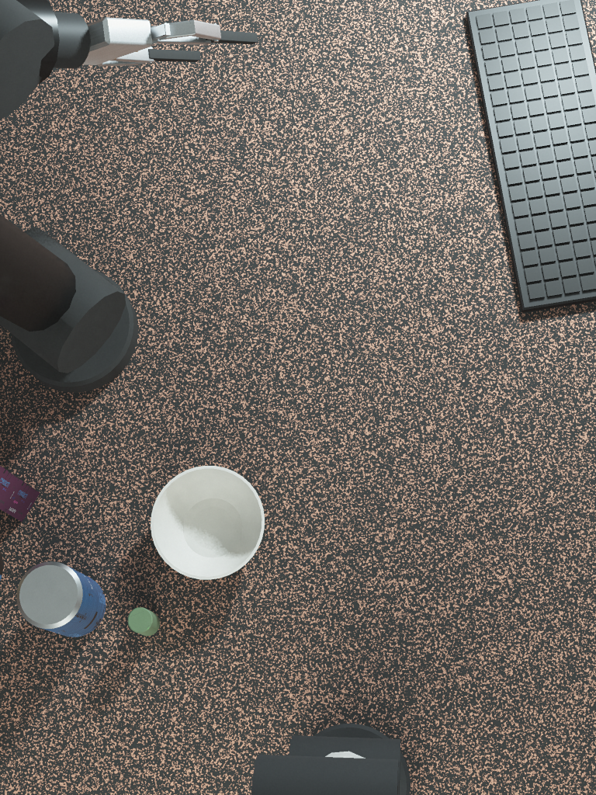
Going straight from the keyboard located at [542, 143] to the cylinder located at [143, 621] covers 0.67 meters.
In camera coordinates, the bowl located at [207, 522] has a depth of 1.56 meters.
Between pixel [392, 49] and the can located at [60, 599], the distance is 0.73 meters.
